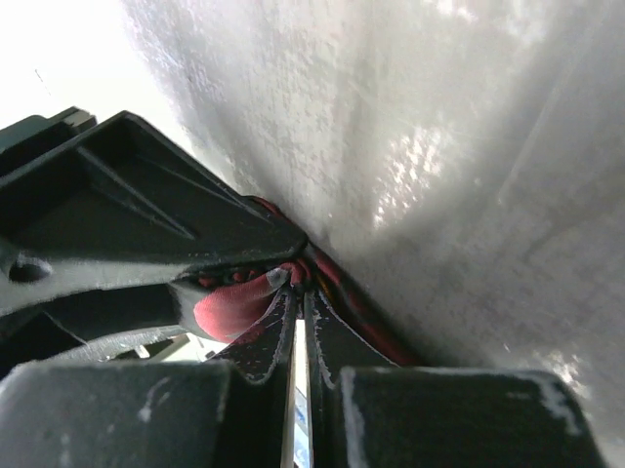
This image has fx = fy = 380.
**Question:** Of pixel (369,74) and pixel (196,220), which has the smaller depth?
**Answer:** Pixel (369,74)

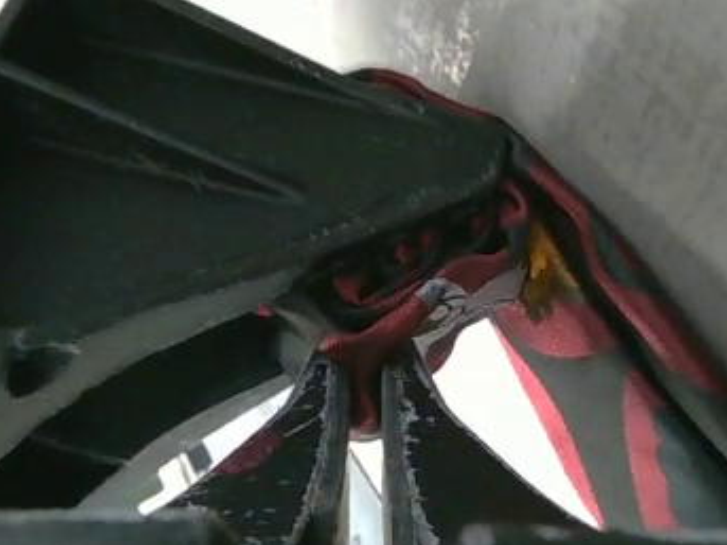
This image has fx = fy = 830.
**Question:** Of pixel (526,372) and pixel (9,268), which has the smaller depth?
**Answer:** Pixel (9,268)

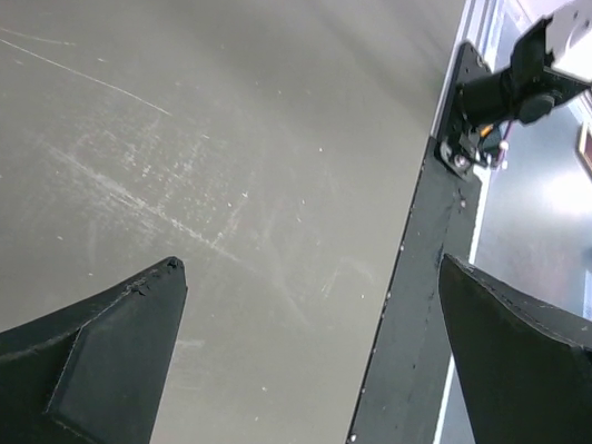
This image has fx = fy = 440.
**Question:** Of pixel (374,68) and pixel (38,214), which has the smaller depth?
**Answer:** Pixel (38,214)

